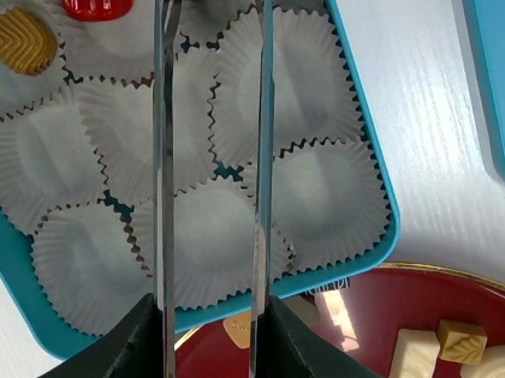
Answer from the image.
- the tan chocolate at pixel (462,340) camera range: 26cm
